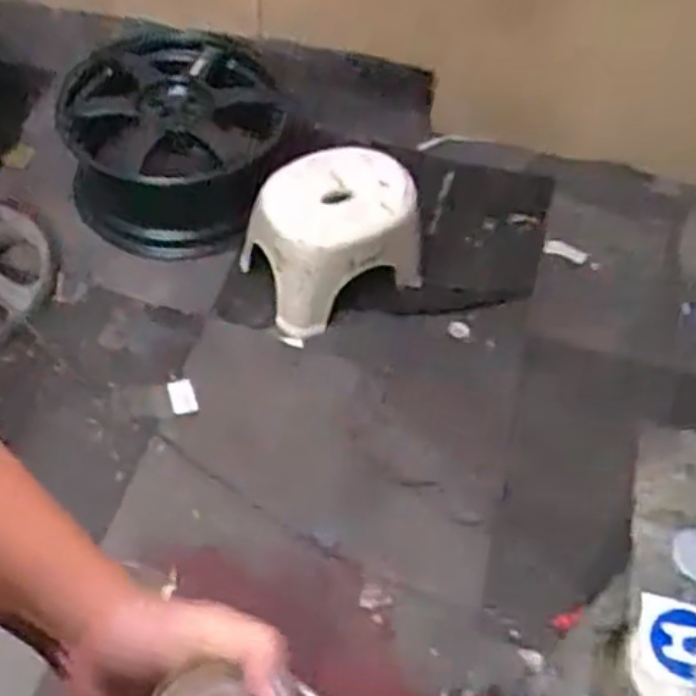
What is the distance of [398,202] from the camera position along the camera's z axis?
5.487 feet

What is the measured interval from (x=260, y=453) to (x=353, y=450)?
0.565ft

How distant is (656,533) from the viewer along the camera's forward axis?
87.8 centimetres

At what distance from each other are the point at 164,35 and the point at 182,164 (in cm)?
30.1

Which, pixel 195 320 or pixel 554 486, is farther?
pixel 195 320

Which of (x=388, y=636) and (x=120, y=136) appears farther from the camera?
(x=120, y=136)

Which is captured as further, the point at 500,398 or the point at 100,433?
the point at 500,398

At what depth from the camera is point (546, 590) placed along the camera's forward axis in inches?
58.13

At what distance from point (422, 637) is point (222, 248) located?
876mm

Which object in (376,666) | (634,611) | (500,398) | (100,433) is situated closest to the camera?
(634,611)

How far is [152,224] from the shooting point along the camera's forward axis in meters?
1.82

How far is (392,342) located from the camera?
5.741 ft

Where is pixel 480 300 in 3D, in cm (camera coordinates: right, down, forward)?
(29.3, -10.6, 193.9)

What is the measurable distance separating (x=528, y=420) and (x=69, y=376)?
2.899ft

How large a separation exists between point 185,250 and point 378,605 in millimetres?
840

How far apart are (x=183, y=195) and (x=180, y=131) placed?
0.442ft

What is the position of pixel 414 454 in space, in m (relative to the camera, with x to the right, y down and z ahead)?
(0.122, 0.198, 1.613)

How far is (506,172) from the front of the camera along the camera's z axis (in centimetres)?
211.9

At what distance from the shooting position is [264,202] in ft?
5.28

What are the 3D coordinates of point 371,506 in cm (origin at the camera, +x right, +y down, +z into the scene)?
(4.0, 27.9, 152.6)

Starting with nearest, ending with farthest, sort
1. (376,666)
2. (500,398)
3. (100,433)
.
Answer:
(376,666) → (100,433) → (500,398)

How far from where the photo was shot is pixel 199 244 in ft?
5.95

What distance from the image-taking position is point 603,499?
62.54 inches
